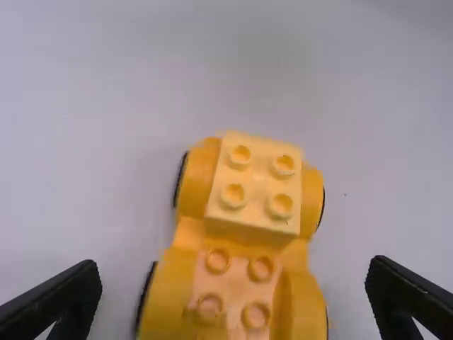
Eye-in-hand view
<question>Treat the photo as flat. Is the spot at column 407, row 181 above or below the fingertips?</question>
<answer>above</answer>
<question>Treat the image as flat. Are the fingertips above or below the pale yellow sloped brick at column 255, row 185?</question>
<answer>below</answer>
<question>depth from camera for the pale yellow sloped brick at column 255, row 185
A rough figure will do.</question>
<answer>0.10 meters</answer>
